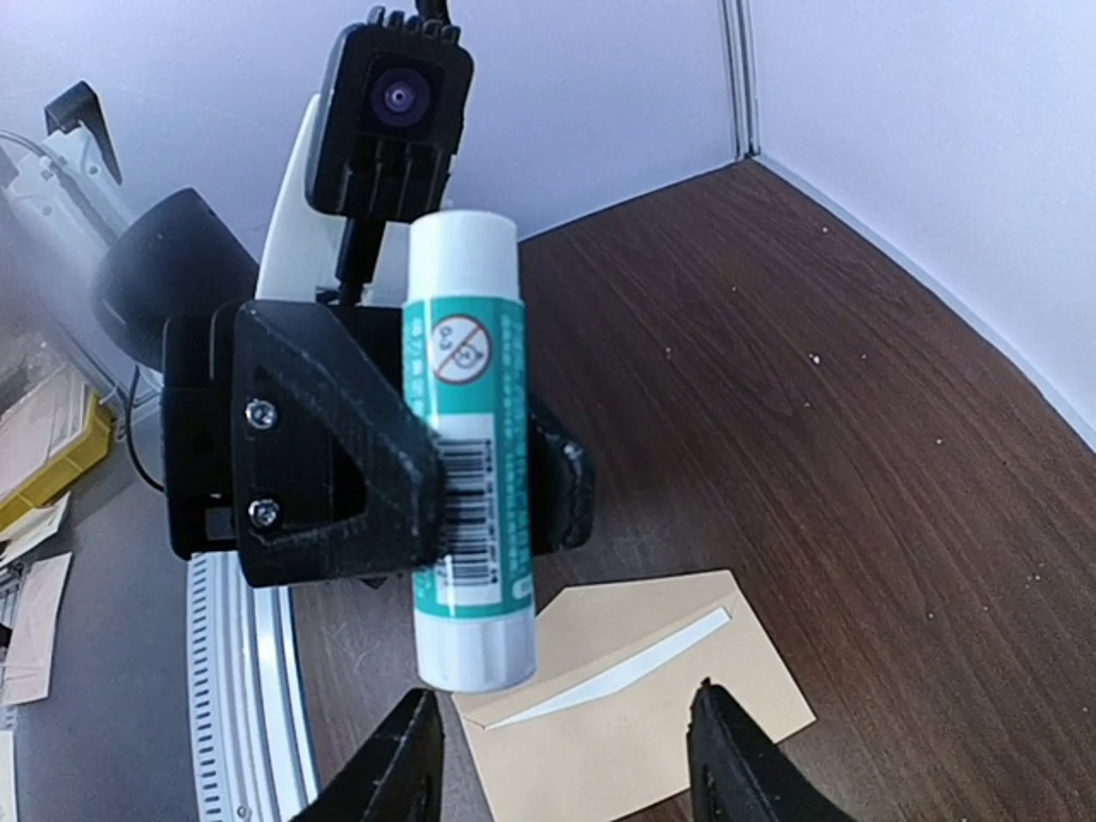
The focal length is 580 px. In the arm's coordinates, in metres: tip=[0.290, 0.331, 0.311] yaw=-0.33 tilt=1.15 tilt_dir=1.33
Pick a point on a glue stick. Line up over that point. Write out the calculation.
Glue stick: pixel (463, 309)
Spot straight below the gripper: (662, 798)
Gap right in the image ≈ -0.003 m
Gap up in the image ≈ 0.046 m
Image right, in the arm's axes = (cos(yaw), sin(yaw)) = (cos(-0.33), sin(-0.33)) = (0.946, -0.324)
Image up, in the arm's axes = (-sin(yaw), cos(yaw)) = (0.324, 0.946)
Move = gap right × image right + gap up × image up = -0.003 × (0.946, -0.324) + 0.046 × (0.324, 0.946) = (0.012, 0.044) m
Target = tip + move = (0.290, 0.331) + (0.012, 0.044) = (0.302, 0.375) m
Length of the move = √(0.012² + 0.044²) = 0.046 m
Lined up before moving (within 0.02 m)? 0.046 ≥ 0.02, so no
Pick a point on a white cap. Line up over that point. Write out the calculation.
White cap: pixel (463, 256)
Spot straight below the gripper: (662, 798)
Gap right in the image ≈ -0.002 m
Gap up in the image ≈ 0.052 m
Image right, in the arm's axes = (cos(yaw), sin(yaw)) = (cos(-0.33), sin(-0.33)) = (0.946, -0.324)
Image up, in the arm's axes = (-sin(yaw), cos(yaw)) = (0.324, 0.946)
Move = gap right × image right + gap up × image up = -0.002 × (0.946, -0.324) + 0.052 × (0.324, 0.946) = (0.015, 0.050) m
Target = tip + move = (0.290, 0.331) + (0.015, 0.050) = (0.305, 0.381) m
Length of the move = √(0.015² + 0.050²) = 0.052 m
Lined up before moving (within 0.02 m)? 0.052 ≥ 0.02, so no
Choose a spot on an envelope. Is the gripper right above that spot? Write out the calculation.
Envelope: pixel (584, 744)
Spot straight below the gripper: (662, 798)
Gap right in the image ≈ -0.049 m
Gap up in the image ≈ 0.041 m
Image right, in the arm's axes = (cos(yaw), sin(yaw)) = (cos(-0.33), sin(-0.33)) = (0.946, -0.324)
Image up, in the arm's axes = (-sin(yaw), cos(yaw)) = (0.324, 0.946)
Move = gap right × image right + gap up × image up = -0.049 × (0.946, -0.324) + 0.041 × (0.324, 0.946) = (-0.033, 0.055) m
Target = tip + move = (0.290, 0.331) + (-0.033, 0.055) = (0.257, 0.386) m
Length of the move = √((-0.033)² + 0.055²) = 0.064 m
Lined up (within 0.02 m)? 0.064 ≥ 0.02, so no
